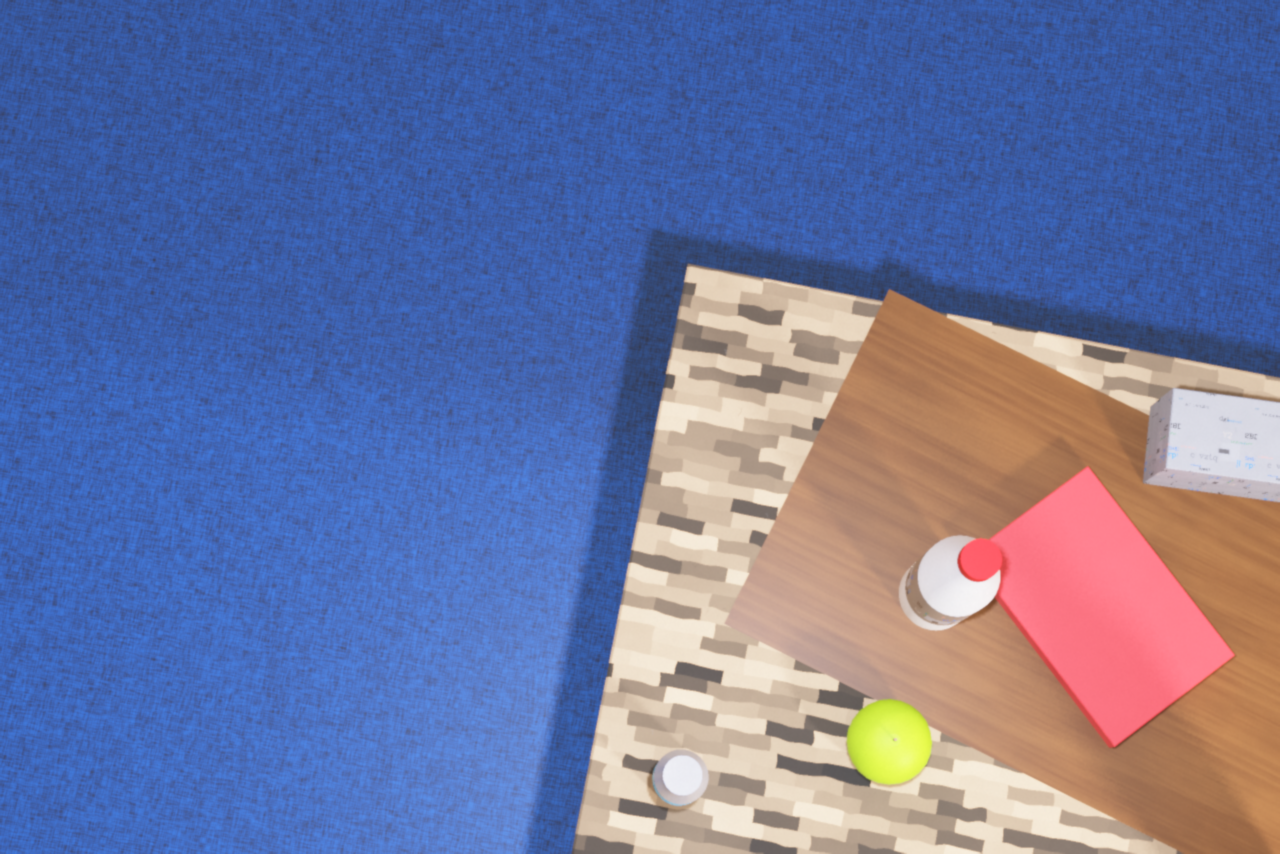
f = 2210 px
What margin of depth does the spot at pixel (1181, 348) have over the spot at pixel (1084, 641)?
Roughly 2.4 feet.

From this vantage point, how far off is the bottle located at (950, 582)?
It's about 5.4 feet away.

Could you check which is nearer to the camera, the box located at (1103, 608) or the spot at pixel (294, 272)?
The box located at (1103, 608) is the nearer one.

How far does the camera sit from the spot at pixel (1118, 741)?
It's 5.9 feet away.

